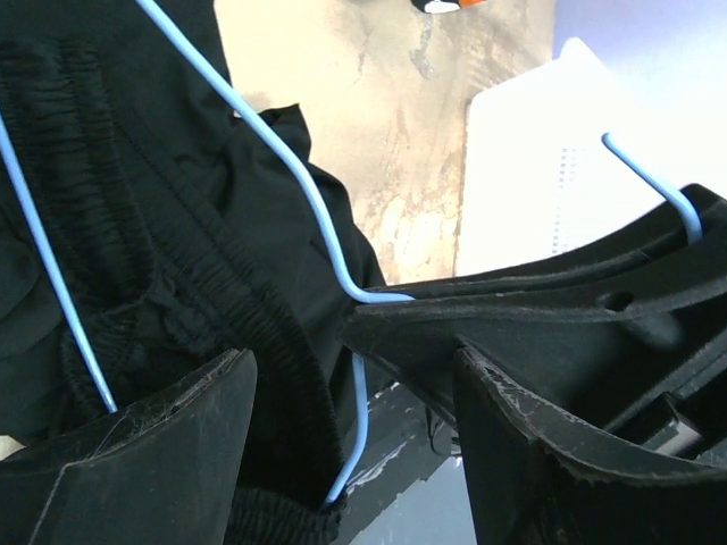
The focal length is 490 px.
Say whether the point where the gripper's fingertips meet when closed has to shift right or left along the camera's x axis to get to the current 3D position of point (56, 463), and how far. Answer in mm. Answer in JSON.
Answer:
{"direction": "left", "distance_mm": 36}

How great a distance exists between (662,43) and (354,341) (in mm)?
692

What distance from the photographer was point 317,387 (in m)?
0.24

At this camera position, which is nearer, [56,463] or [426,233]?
[56,463]

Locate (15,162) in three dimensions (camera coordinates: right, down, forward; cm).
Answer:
(-12.2, -3.8, 17.3)

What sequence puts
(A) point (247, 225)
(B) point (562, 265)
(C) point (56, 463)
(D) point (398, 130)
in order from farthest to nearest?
(D) point (398, 130)
(A) point (247, 225)
(B) point (562, 265)
(C) point (56, 463)

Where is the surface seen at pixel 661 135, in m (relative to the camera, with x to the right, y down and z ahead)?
(0.402, -0.184, 0.642)

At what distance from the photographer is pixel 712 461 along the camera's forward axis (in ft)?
0.40

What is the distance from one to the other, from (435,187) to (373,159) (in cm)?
9.9

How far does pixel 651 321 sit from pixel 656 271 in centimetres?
1.4

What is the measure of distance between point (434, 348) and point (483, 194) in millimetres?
352

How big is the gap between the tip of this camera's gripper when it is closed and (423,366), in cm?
2.3

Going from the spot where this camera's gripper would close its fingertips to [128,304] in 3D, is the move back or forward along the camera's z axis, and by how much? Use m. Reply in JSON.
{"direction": "forward", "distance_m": 0.056}

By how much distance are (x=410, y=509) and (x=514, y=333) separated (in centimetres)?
39.7

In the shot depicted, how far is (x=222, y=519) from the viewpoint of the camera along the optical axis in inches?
4.59

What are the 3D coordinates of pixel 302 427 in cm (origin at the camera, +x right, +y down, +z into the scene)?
(-2.9, 7.5, 23.6)

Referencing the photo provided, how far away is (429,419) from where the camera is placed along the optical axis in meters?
0.48

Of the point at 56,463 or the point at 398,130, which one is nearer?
the point at 56,463

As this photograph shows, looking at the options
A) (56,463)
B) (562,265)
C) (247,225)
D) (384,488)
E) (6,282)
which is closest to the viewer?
(56,463)

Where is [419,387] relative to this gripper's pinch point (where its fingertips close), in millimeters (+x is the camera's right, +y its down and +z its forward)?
(22, 11, 8)

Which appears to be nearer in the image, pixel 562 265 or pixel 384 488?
pixel 562 265

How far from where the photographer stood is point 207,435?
10.5 cm

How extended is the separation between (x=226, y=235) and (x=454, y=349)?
0.450ft

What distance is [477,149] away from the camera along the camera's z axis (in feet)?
1.57

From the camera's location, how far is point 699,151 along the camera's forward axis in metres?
0.62

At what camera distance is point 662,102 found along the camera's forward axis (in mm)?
635

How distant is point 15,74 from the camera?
0.556 feet
